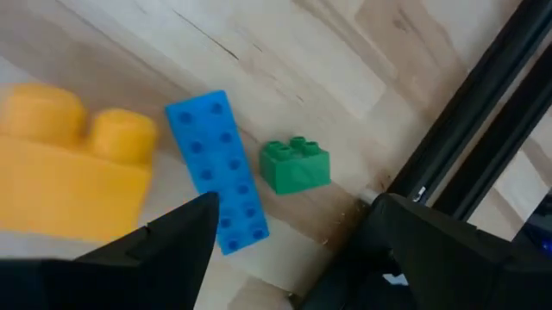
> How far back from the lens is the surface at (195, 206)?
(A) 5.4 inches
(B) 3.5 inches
B
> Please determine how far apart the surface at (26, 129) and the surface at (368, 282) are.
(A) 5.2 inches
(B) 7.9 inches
B
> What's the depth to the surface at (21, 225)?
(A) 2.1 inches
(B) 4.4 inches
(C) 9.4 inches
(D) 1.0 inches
B
